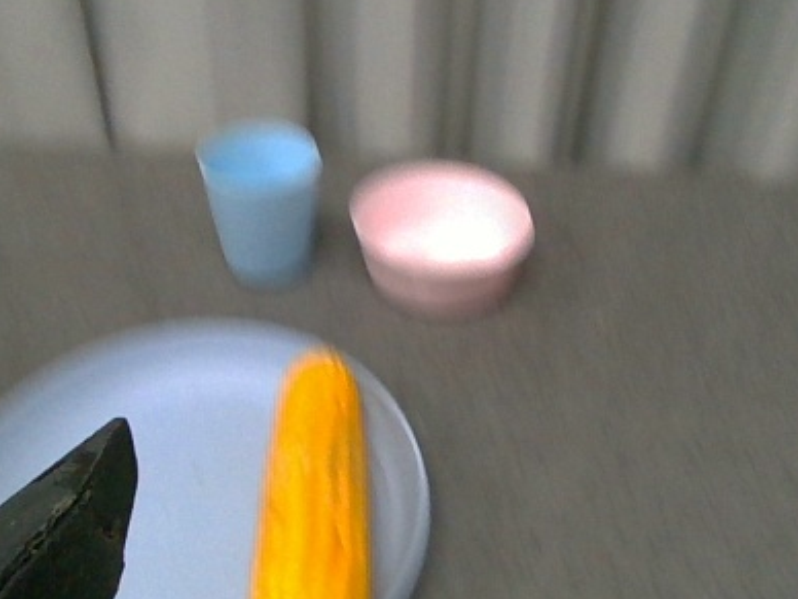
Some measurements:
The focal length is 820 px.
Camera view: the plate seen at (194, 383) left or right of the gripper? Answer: left
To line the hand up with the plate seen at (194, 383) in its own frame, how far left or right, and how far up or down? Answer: left 0.118 m / down 0.222 m
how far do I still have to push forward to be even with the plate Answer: around 0.285 m
